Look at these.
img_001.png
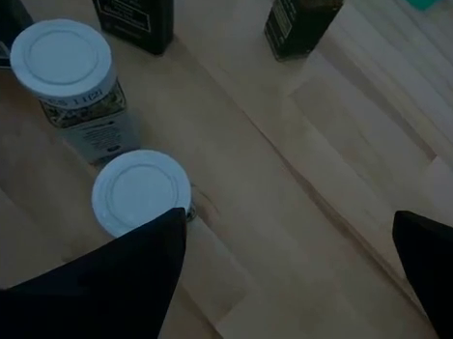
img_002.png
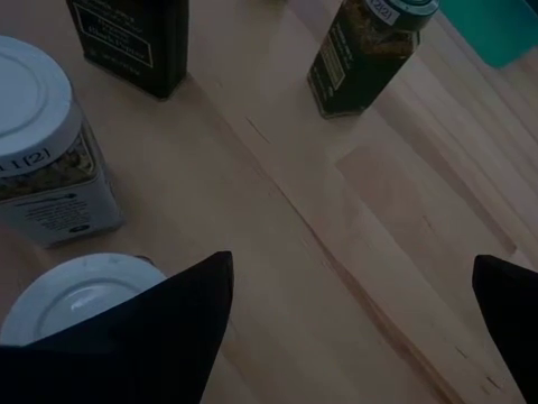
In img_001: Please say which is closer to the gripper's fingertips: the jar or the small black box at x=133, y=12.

jar

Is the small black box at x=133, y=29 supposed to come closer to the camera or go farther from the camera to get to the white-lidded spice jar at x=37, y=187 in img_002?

closer

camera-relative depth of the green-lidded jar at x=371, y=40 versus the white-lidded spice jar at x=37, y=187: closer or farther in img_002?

farther

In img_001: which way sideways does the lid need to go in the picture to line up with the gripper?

right

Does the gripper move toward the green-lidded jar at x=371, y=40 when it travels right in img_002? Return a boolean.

true

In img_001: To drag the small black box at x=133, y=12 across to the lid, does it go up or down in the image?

down

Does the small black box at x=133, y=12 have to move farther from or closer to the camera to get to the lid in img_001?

closer

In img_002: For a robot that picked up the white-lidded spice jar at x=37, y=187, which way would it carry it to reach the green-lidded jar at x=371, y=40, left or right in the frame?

right

